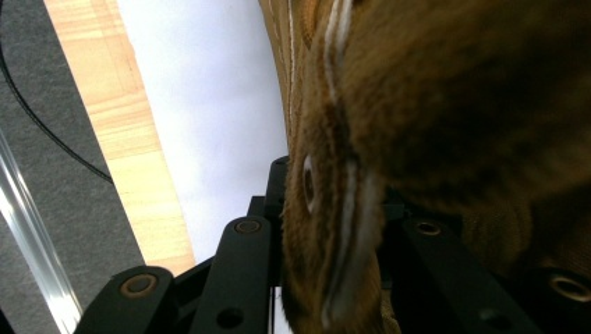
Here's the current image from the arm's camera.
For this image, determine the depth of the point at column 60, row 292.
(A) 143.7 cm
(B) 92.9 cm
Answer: B
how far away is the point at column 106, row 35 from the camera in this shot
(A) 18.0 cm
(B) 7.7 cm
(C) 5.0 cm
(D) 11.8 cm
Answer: A
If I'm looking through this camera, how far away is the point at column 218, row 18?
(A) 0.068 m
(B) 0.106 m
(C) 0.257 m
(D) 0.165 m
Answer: D
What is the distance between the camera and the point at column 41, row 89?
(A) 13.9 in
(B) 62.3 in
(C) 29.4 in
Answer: C
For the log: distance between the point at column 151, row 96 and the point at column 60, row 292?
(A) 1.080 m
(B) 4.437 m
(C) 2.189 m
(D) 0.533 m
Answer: A
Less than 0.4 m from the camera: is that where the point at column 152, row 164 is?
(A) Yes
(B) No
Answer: A
